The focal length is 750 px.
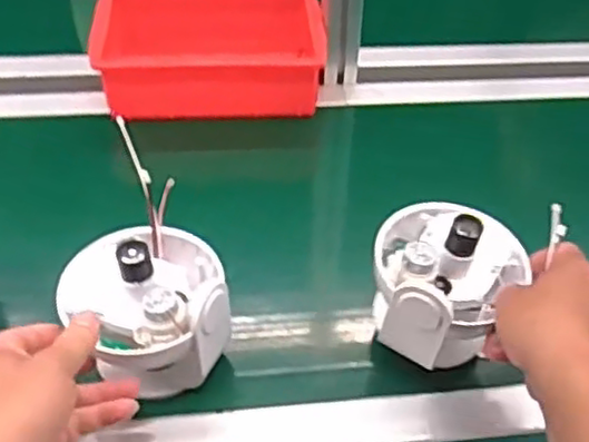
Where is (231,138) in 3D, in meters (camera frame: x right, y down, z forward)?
(-0.072, -0.093, 0.880)

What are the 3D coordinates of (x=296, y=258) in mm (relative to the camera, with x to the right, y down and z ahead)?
(3, 50, 980)

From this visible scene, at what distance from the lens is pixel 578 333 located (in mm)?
419

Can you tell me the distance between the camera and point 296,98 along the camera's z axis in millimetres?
810

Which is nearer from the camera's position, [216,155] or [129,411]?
[129,411]

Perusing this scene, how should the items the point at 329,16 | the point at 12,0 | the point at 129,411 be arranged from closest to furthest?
the point at 129,411 < the point at 329,16 < the point at 12,0

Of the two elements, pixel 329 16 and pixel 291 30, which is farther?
pixel 291 30

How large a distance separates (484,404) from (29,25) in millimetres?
1034

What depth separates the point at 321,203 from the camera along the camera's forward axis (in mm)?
968

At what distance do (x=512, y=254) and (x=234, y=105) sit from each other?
37.0cm

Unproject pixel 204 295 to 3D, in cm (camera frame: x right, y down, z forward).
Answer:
(-6.3, 5.3, 53.1)

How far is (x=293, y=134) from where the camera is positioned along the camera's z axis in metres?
0.90

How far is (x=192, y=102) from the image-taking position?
0.81 metres

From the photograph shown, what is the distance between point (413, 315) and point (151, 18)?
53.4 centimetres

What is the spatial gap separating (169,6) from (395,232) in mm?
454

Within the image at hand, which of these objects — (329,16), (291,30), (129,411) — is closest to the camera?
(129,411)

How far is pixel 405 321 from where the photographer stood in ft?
1.73

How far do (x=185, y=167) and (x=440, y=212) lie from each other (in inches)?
15.49

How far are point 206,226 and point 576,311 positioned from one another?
56.0 centimetres

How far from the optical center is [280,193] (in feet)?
3.06

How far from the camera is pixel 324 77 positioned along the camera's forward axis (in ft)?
2.85

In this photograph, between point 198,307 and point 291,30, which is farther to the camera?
point 291,30

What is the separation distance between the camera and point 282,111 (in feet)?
2.67
